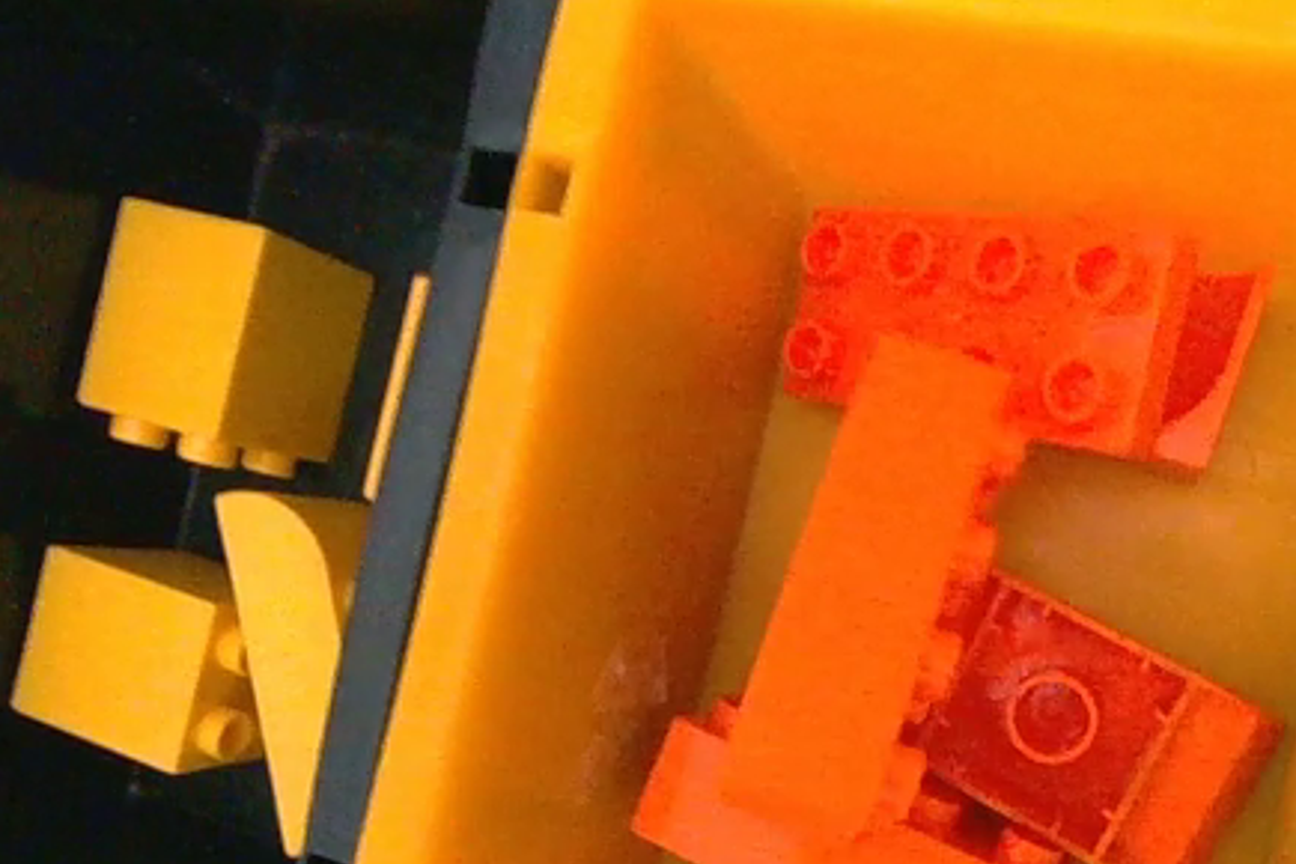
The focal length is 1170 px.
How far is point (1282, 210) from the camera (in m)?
0.149
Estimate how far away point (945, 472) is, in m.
0.152
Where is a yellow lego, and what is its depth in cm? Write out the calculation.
Location: (224, 341)
Edges: (194, 459), (252, 225)
Size in pixels = sqrt((252 - 194)**2 + (459 - 225)**2) = 241 px
Actual size ~ 4.2 cm
Distance from the camera = focal length * actual size / size in pixels = 1170 * 4.2 / 241 = 20.4 cm
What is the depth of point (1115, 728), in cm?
17.2
